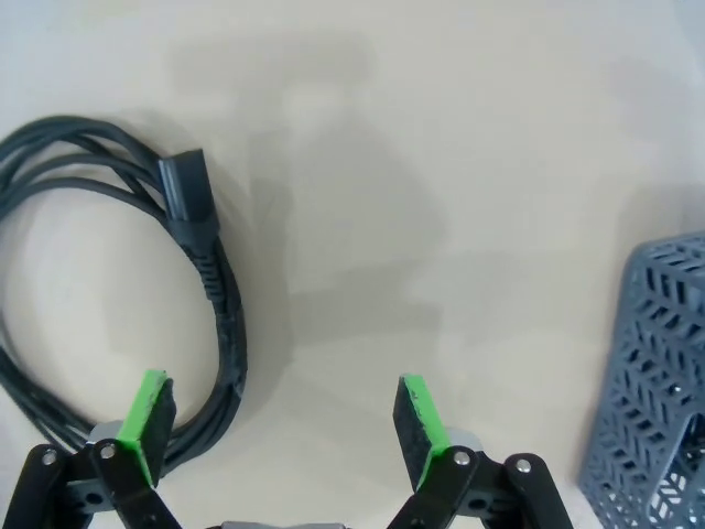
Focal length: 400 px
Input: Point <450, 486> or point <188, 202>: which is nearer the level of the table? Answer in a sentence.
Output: Point <188, 202> is lower.
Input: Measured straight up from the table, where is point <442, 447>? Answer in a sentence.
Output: Its height is 9.1 cm.
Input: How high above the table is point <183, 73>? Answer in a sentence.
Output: Its height is 0.0 cm.
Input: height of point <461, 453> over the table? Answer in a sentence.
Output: Its height is 9.4 cm.
